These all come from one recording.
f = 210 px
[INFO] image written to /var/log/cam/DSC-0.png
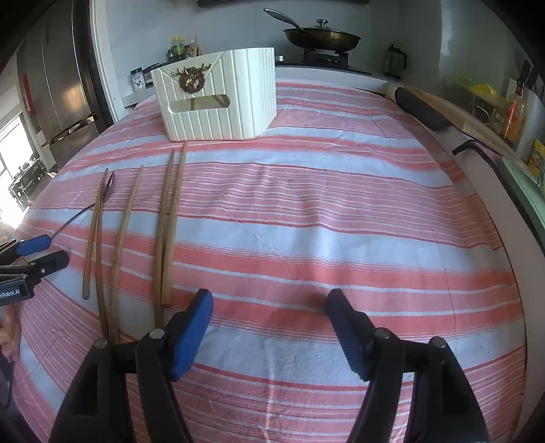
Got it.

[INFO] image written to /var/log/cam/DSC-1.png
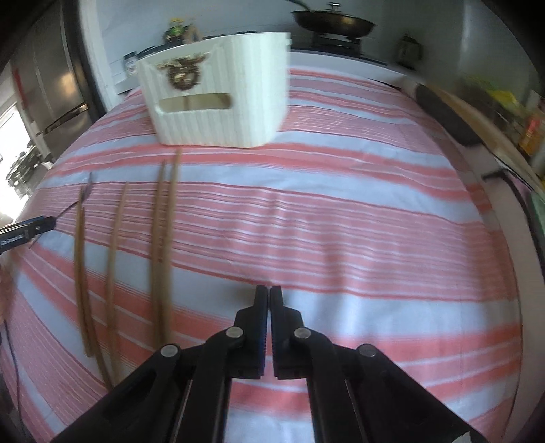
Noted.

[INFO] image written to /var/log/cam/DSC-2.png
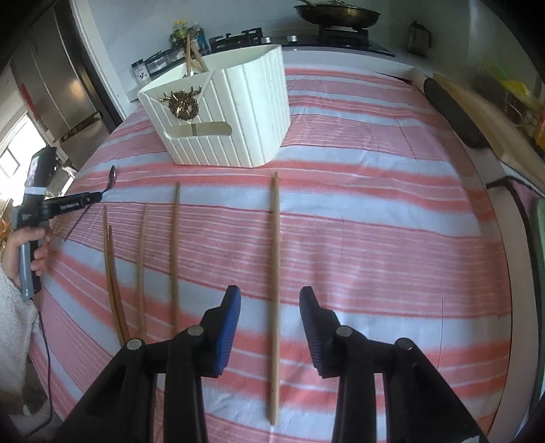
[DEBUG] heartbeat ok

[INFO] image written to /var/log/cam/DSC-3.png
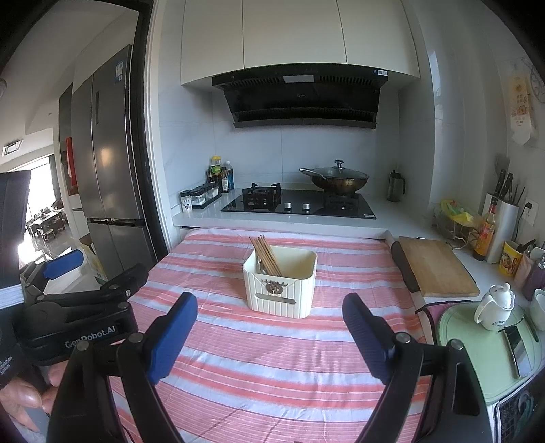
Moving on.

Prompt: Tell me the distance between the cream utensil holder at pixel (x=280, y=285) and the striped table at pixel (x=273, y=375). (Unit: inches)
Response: Approximately 7.7 inches.

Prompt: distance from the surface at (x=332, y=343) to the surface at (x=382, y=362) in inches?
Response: Approximately 15.4 inches.

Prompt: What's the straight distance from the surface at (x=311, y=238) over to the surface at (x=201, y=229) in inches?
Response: Approximately 19.1 inches.

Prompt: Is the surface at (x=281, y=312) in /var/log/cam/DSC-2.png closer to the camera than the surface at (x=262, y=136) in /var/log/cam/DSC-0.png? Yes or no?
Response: Yes.

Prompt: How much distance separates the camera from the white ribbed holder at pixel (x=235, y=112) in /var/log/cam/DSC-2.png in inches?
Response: Approximately 6.8 inches.

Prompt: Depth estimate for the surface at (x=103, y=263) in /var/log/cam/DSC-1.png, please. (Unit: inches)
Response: Approximately 5.5 inches.

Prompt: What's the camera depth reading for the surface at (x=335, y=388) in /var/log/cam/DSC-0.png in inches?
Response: Approximately 3.4 inches.

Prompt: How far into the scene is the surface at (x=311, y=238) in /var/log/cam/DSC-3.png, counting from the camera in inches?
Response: Approximately 32.5 inches.

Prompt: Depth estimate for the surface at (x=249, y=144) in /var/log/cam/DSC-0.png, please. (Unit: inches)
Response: Approximately 9.5 inches.

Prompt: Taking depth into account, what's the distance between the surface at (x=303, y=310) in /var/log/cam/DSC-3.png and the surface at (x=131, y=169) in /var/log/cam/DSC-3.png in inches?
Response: Approximately 40.9 inches.

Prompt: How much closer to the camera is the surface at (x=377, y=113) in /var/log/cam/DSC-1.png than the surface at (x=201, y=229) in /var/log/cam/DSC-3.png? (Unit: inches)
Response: 25.5 inches.

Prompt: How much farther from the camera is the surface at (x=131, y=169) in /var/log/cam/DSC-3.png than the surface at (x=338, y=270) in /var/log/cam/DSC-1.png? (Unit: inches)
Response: 29.4 inches.

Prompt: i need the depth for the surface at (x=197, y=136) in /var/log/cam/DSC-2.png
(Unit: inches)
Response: Approximately 8.4 inches.

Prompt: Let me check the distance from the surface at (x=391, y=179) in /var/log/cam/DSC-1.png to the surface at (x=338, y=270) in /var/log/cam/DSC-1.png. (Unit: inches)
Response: Approximately 4.7 inches.

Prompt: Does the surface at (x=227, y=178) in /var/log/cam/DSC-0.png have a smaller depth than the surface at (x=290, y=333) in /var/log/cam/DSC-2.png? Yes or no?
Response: No.

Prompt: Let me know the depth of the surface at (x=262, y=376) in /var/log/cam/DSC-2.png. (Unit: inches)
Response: Approximately 5.1 inches.

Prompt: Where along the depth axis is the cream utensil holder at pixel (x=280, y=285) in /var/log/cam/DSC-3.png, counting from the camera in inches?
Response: Approximately 17.4 inches.

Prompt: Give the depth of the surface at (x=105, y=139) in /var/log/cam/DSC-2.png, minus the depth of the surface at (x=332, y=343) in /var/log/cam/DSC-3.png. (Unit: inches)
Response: 13.2 inches.

